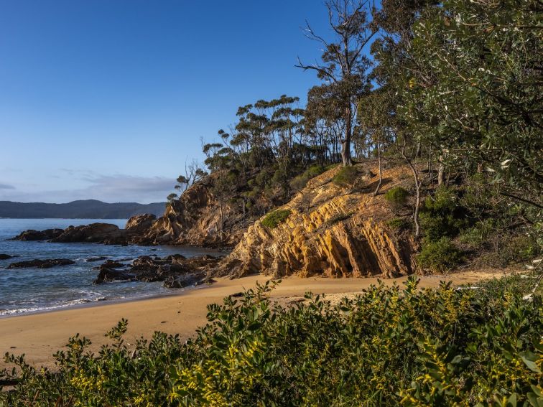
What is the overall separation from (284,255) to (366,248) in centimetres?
549

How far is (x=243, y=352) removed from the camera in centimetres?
286

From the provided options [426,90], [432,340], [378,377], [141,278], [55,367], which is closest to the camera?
[432,340]

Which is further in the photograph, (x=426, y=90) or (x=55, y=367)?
(x=55, y=367)

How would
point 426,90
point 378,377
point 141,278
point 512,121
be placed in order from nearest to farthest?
point 378,377
point 512,121
point 426,90
point 141,278

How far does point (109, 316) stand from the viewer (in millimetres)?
16594

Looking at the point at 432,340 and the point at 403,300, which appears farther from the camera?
the point at 403,300

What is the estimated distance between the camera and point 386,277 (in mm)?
18859

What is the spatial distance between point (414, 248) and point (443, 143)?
48.6 feet

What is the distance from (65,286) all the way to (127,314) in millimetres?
14840

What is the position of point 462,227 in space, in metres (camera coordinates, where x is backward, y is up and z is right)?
(-19.31, -1.30, 10.14)

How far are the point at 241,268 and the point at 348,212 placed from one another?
9047 mm

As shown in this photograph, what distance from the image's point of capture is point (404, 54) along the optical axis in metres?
18.8

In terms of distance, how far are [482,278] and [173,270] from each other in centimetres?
2417

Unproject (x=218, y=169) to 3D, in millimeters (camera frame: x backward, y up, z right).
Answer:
(-76000, 7213, -11044)

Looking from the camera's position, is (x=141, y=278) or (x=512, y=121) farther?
(x=141, y=278)

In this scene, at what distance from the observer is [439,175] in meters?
22.8

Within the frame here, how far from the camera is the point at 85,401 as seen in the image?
362 cm

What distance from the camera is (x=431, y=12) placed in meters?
11.3

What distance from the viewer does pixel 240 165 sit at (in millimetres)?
73500

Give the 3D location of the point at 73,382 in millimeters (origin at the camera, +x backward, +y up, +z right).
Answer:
(-3855, -1898, -2100)

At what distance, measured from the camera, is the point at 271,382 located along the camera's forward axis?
3.09m

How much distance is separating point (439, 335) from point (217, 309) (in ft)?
7.43
